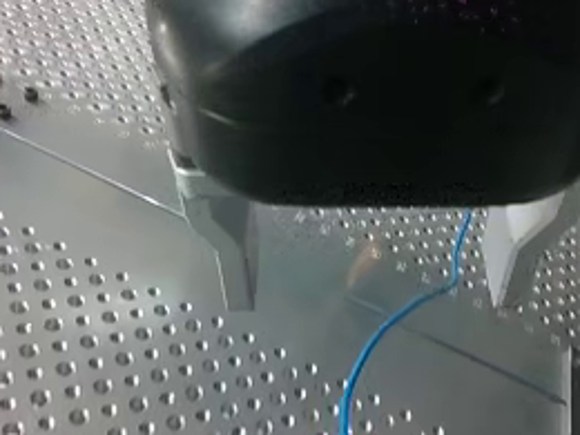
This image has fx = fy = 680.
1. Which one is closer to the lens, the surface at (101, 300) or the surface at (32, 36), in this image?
the surface at (101, 300)
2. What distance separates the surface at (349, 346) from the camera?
40.2 cm
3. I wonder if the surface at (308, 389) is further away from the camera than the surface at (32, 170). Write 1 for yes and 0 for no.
0
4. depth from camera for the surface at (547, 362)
44.4 cm
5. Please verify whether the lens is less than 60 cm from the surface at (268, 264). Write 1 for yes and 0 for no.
1
